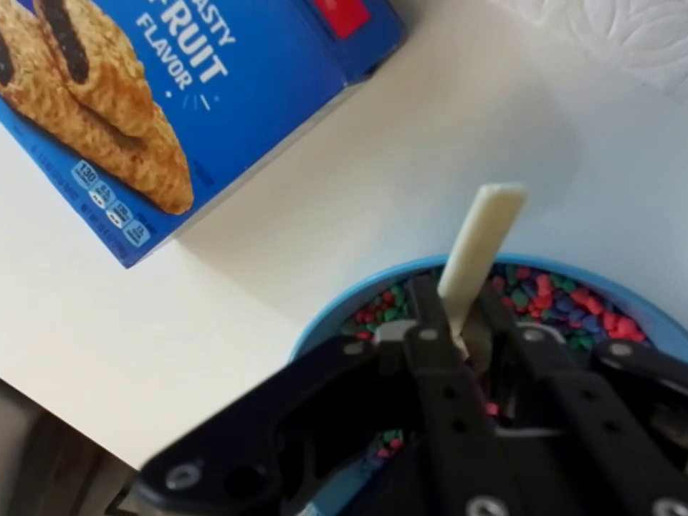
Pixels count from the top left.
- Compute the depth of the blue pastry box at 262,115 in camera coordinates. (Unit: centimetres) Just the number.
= 20.4
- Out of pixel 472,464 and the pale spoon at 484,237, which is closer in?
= pixel 472,464
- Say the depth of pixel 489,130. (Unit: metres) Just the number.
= 0.222
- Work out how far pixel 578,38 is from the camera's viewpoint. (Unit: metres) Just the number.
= 0.199
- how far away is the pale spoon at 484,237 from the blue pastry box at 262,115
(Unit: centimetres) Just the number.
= 10.7
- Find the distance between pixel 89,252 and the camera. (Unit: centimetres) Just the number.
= 31.1
